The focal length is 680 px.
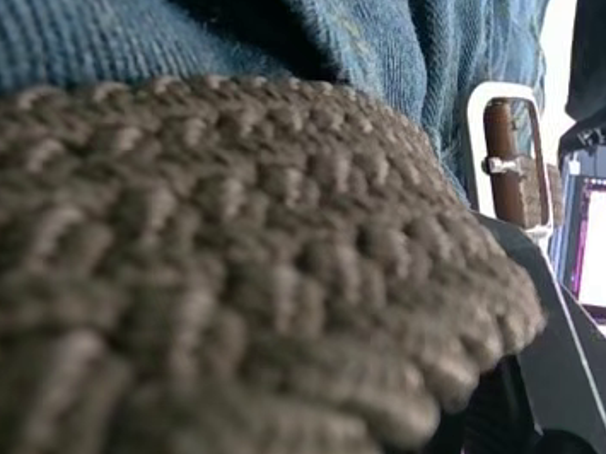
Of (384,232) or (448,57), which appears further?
(448,57)

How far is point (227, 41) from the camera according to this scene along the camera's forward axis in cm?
7.8

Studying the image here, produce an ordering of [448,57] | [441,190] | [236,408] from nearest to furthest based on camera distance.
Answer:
[236,408] < [441,190] < [448,57]

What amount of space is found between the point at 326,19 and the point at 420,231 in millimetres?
33

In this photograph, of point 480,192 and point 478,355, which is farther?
point 480,192

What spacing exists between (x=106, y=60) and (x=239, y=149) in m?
0.015

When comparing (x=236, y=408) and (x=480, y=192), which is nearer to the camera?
(x=236, y=408)

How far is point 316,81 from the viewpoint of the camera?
78mm

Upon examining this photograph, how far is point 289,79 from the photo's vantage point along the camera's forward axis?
0.251 ft

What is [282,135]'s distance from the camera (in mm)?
68

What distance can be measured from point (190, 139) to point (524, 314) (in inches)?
1.43

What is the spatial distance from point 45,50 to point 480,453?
0.056 metres

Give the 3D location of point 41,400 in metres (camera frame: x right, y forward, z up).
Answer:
(-0.018, 0.049, -0.012)

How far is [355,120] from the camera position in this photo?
7.4cm

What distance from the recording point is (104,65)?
66 millimetres

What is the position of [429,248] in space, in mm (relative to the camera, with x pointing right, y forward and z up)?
(12, 62, -2)

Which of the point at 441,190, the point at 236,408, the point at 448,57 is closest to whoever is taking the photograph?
the point at 236,408

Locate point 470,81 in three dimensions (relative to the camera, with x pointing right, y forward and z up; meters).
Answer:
(0.034, 0.136, 0.030)

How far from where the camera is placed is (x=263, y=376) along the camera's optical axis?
0.053 metres

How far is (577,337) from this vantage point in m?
0.066

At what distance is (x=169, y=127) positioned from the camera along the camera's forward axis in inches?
2.54

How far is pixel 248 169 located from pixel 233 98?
10mm
